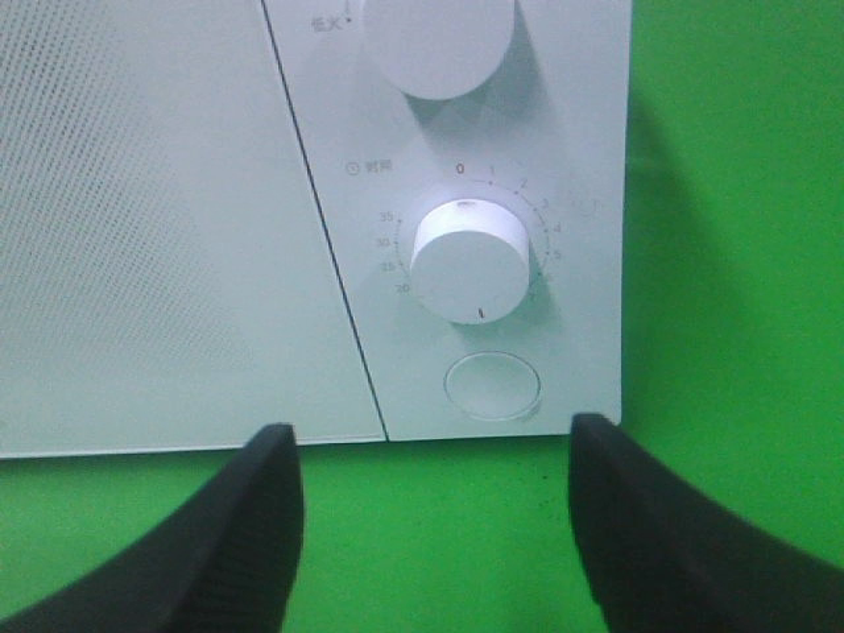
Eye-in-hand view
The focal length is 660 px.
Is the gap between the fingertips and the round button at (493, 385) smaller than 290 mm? yes
